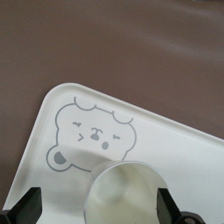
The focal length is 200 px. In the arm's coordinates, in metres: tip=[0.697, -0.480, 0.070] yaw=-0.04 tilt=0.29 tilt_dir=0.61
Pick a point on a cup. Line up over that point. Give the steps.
Cup: pixel (122, 204)
Going straight down, the gripper lands at: (90, 183)
Gap right in the image ≈ 0.038 m
Gap up in the image ≈ -0.025 m
Image right, in the arm's axes = (cos(yaw), sin(yaw)) = (cos(-0.04), sin(-0.04)) = (0.999, -0.040)
Image up, in the arm's axes = (-sin(yaw), cos(yaw)) = (0.040, 0.999)
Move = gap right × image right + gap up × image up = 0.038 × (0.999, -0.040) + (-0.025) × (0.040, 0.999) = (0.037, -0.026) m
Target = tip + move = (0.697, -0.480) + (0.037, -0.026) = (0.734, -0.506) m
Distance to move = √(0.037² + (-0.026)²) = 0.045 m
Lined up already (within 0.02 m)? 0.045 ≥ 0.02, so no
